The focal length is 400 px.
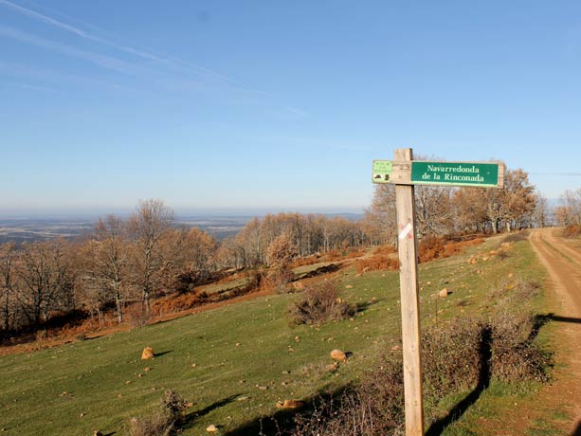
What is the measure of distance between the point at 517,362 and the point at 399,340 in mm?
2720

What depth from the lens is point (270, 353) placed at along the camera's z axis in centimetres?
1589

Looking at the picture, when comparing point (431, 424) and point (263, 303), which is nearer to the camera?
point (431, 424)

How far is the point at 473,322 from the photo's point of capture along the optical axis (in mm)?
8108

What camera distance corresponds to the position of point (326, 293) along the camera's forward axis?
65.9 feet

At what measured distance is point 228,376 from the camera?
13.2 m

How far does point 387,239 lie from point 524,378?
4670 centimetres

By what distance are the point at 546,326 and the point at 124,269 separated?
139ft

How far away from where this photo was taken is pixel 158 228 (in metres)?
47.6

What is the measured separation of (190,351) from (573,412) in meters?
16.1

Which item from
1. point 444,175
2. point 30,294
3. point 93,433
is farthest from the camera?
point 30,294

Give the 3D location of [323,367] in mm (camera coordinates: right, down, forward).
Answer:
(1010, 4512, 12022)

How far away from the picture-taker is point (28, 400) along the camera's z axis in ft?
49.6

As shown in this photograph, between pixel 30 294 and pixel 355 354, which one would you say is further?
pixel 30 294

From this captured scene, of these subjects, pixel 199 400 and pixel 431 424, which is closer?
pixel 431 424

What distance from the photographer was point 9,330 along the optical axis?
4580cm

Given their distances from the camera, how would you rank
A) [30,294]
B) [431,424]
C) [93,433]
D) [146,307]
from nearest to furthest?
1. [431,424]
2. [93,433]
3. [146,307]
4. [30,294]

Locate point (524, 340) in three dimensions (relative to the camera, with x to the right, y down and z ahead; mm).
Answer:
(4731, 2481, 7924)

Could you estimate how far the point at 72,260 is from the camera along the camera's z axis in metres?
57.6

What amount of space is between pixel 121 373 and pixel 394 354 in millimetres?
13191

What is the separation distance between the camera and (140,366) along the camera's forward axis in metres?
17.6

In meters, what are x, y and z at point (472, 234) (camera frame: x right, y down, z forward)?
(29.69, 2.72, 64.19)

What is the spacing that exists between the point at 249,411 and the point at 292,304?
11468 millimetres
